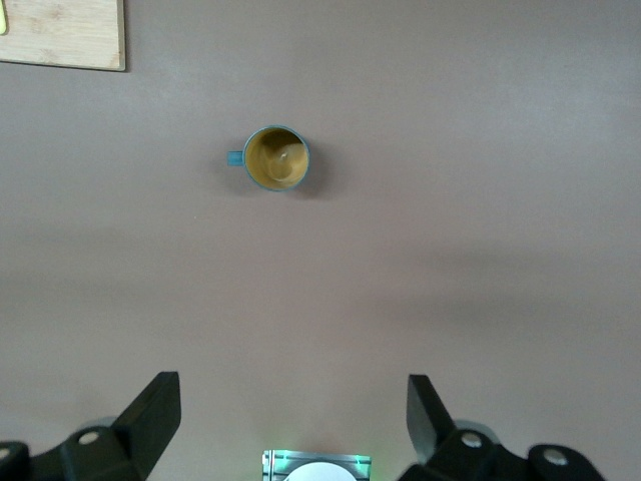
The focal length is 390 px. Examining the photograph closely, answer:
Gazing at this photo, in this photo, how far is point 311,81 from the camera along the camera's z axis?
0.551 m

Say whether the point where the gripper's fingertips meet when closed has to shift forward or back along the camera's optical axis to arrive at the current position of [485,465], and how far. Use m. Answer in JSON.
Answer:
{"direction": "back", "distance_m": 0.069}

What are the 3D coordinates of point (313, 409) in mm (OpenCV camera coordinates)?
(-16, 295, 682)

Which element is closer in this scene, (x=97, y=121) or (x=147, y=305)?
(x=97, y=121)

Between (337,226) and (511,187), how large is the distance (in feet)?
0.887

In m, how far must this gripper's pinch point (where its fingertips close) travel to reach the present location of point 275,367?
0.527

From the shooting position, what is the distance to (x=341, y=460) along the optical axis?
70.8 centimetres

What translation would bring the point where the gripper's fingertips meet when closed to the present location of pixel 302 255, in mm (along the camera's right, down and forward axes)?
(-21, -39, 450)

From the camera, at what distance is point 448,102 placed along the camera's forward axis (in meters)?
0.555

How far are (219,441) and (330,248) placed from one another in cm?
41.6

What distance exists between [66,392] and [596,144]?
0.958m

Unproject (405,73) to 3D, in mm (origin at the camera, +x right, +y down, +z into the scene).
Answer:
(116, -239, 547)

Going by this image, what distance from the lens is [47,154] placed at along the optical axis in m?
0.580

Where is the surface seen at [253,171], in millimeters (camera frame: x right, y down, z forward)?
(-91, -93, 511)

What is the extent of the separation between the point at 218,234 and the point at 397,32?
393 millimetres

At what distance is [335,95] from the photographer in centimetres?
55.5

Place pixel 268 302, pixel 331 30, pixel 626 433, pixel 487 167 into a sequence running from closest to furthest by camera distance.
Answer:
pixel 331 30
pixel 487 167
pixel 268 302
pixel 626 433

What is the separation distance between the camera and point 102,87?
1.824 ft

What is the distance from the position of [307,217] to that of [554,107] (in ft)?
1.290

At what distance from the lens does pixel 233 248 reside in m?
0.613

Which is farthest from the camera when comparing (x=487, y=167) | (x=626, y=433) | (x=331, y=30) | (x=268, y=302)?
(x=626, y=433)

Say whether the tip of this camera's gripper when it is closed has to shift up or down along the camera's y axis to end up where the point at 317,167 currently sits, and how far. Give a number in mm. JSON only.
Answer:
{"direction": "up", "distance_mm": 171}

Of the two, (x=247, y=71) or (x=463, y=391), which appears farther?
(x=463, y=391)

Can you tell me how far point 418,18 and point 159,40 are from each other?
36.2cm

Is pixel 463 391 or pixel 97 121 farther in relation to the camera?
pixel 463 391

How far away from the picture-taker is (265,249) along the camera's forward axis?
612 mm

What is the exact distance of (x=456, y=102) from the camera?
55.5cm
